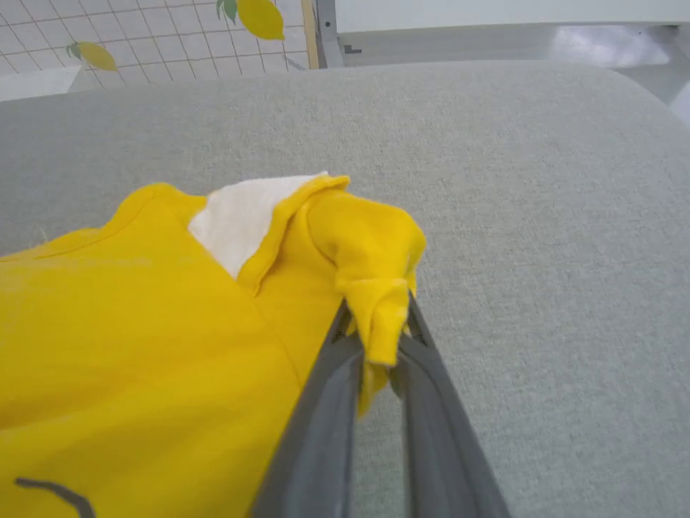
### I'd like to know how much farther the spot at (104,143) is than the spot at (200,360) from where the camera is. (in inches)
4 inches behind.

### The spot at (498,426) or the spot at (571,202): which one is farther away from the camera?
Probably the spot at (571,202).

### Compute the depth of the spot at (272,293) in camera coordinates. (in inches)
I'd estimate 6 inches.

